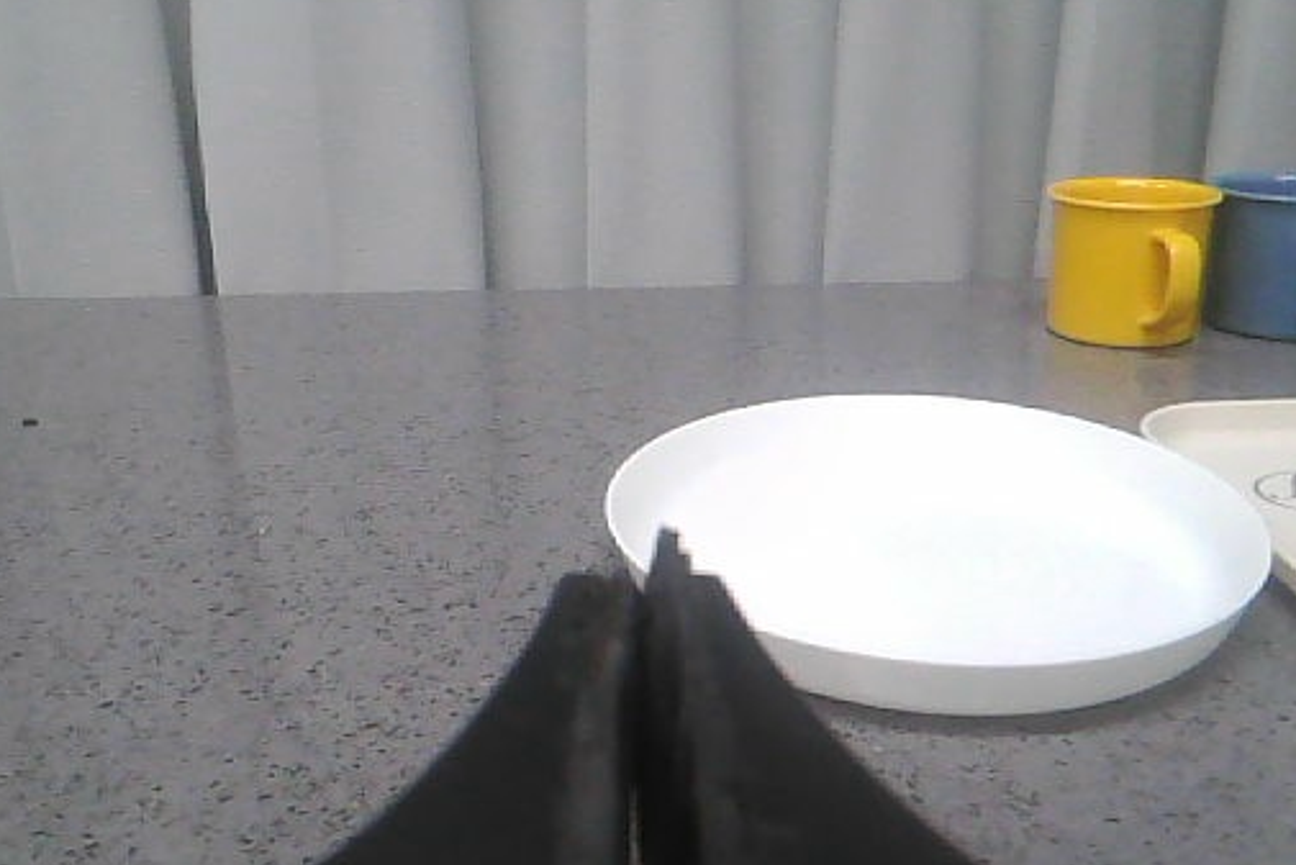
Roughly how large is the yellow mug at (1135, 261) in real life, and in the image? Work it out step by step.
Physical span ≈ 6.7 cm
Edge pixels: (1054, 259), (1205, 263)
Span in the image = √((1205 - 1054)² + (263 - 259)²) = 151 px
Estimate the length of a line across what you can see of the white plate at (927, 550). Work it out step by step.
Physical span ≈ 17.3 cm
Edge pixels: (607, 513), (1253, 594)
Span in the image = √((1253 - 607)² + (594 - 513)²) = 651 px
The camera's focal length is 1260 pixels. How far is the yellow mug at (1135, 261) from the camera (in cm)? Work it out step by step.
Depth = focal length · physical span / span in the image = 1260 · 6.7 / 151 = 55.9 cm
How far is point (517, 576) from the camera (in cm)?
37.6
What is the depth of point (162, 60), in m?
0.684
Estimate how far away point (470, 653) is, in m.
0.334
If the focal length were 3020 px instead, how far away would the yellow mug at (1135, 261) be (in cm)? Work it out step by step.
Depth = focal length · physical span / span in the image = 3020 · 6.7 / 151 = 134.0 cm
